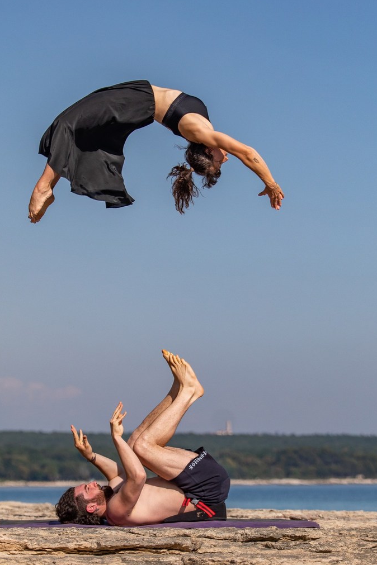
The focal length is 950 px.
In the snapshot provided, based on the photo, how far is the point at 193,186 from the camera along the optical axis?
9195 mm

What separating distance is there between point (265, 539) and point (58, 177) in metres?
3.81

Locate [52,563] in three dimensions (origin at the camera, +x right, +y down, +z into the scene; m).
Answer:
(-1.11, 2.29, 7.56)

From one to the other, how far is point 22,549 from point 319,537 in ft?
8.61

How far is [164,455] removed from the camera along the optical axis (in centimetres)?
869

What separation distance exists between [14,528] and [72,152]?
3.45 metres

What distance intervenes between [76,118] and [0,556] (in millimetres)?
3999

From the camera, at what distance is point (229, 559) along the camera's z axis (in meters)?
7.70

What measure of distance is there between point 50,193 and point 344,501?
53.5 m

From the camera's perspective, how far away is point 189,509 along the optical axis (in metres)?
8.90

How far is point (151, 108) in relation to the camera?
29.4ft

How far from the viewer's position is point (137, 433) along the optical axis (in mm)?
8756

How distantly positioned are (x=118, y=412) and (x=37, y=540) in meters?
1.38

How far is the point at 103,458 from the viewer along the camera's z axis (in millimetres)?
8870

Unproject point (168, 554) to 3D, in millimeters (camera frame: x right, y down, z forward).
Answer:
(-165, 2266, 7757)

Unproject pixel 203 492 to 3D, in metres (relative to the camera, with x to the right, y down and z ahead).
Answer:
(0.14, 2.01, 8.95)

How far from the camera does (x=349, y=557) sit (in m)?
7.98

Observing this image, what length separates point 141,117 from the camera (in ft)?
29.3
